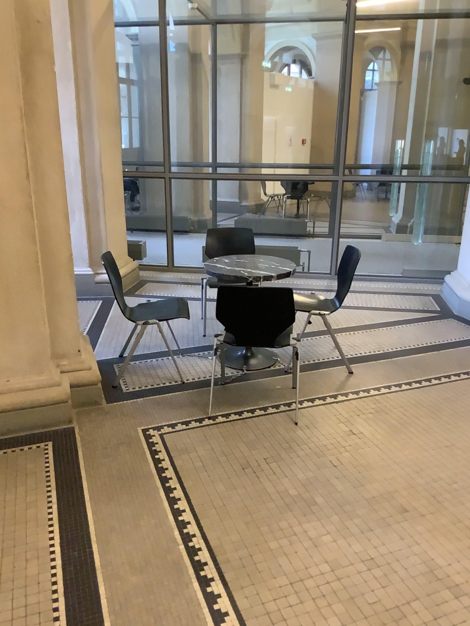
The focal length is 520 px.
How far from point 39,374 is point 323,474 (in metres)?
1.62

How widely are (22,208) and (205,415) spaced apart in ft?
4.92

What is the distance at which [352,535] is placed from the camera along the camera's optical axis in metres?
2.11

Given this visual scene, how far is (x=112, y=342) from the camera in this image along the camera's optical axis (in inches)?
163

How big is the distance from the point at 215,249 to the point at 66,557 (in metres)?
2.78

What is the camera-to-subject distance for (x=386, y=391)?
3.34m

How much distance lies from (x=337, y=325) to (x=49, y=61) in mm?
3013

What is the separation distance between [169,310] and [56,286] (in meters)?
1.09

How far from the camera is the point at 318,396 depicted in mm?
3271

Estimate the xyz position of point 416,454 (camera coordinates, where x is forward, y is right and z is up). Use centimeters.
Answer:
(265, 93, -76)

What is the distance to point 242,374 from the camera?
11.2ft

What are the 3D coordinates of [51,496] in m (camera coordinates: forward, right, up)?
(2.33, -0.82, -0.85)

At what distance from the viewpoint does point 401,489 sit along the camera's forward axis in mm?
2398

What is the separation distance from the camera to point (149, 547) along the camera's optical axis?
204 centimetres

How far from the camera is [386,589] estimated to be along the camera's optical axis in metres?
1.87

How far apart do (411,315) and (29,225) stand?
3422mm

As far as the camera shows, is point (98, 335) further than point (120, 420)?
Yes

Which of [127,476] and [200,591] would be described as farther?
[127,476]

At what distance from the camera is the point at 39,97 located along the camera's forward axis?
2.61m

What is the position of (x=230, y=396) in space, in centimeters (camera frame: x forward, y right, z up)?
(325, -2, -56)

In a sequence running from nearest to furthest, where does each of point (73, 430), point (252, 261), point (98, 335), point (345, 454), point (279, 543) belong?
point (279, 543), point (345, 454), point (73, 430), point (252, 261), point (98, 335)

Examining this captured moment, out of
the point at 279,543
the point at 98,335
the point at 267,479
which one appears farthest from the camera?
the point at 98,335

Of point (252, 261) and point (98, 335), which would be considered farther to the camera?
point (98, 335)
